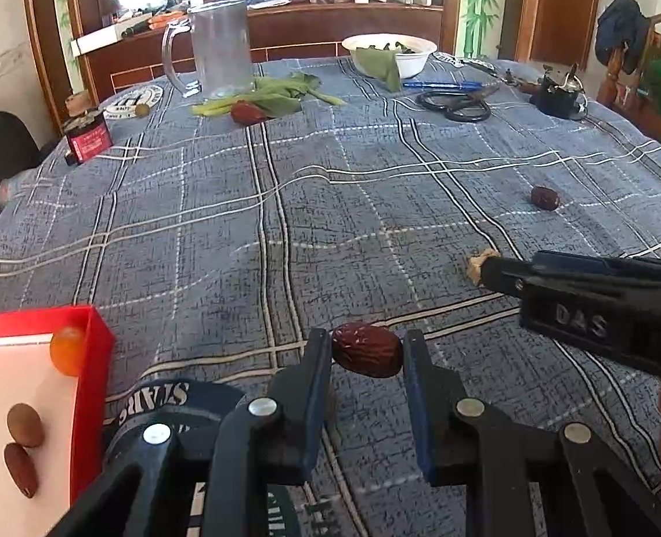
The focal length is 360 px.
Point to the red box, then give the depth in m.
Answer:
(98, 348), 0.165 m

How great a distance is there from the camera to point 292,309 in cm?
20.0

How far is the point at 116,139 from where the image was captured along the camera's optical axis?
0.386 meters

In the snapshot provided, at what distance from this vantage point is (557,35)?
2917 mm

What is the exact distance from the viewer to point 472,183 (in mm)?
282

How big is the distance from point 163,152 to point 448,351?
33.9 cm

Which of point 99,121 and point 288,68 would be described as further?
point 288,68

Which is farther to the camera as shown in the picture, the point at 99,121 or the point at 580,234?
the point at 99,121

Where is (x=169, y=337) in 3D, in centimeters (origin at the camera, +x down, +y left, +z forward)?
(3.6, 8.4, 17.2)

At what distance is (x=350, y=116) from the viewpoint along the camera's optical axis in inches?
14.68

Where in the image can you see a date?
(368, 358)

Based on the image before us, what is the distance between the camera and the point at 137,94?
1.605 ft

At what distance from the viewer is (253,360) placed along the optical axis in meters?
0.178

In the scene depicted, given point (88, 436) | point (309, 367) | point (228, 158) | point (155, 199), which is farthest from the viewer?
point (228, 158)

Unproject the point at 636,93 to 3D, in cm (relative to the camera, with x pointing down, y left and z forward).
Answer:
(-133.5, -233.9, 175.7)

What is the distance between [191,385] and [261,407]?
0.109 m

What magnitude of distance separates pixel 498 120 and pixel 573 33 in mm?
4399

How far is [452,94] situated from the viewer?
16.79 inches

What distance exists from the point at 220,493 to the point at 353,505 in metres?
0.097
